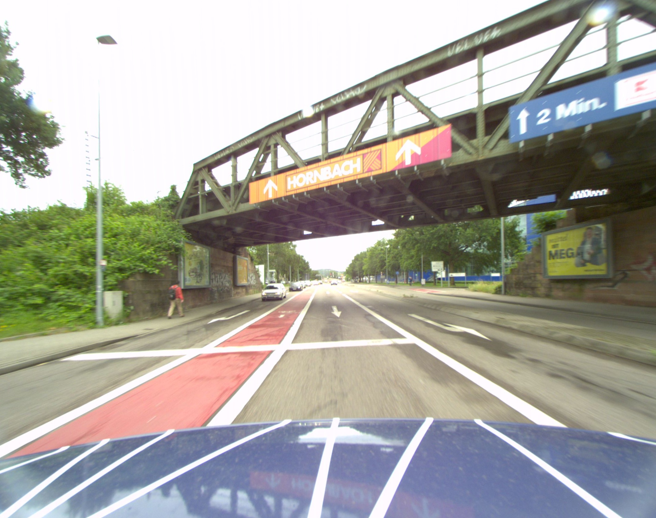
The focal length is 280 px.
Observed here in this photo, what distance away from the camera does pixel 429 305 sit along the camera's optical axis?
44.4 feet

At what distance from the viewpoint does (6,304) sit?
9.41 m

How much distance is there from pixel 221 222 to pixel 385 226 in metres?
10.9

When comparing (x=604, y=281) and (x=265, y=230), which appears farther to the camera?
(x=265, y=230)

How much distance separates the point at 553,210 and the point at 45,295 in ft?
75.1

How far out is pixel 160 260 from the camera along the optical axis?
1323 cm

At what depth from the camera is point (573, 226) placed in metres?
14.8

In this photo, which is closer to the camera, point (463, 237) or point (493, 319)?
point (493, 319)

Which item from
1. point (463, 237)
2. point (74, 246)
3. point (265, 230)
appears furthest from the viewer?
point (463, 237)

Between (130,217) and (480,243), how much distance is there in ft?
129

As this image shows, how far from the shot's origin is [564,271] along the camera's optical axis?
1492 cm

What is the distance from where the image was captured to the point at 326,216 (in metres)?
16.4

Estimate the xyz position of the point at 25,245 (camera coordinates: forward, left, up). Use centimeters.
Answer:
(1123, 1177, 49)

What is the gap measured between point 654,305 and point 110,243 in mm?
23512

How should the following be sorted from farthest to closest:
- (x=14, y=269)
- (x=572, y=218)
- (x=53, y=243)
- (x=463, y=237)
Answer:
(x=463, y=237) > (x=572, y=218) > (x=53, y=243) > (x=14, y=269)

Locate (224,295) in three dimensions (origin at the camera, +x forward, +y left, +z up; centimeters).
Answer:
(2256, 833, -298)

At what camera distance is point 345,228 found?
22.2 meters

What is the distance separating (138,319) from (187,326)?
92.7 inches

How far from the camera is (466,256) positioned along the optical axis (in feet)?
124

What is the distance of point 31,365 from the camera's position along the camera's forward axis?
19.1ft

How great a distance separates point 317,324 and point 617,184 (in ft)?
46.9

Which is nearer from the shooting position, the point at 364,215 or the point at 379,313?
the point at 379,313

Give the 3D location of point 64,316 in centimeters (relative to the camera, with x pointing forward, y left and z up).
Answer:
(975, 911, -202)
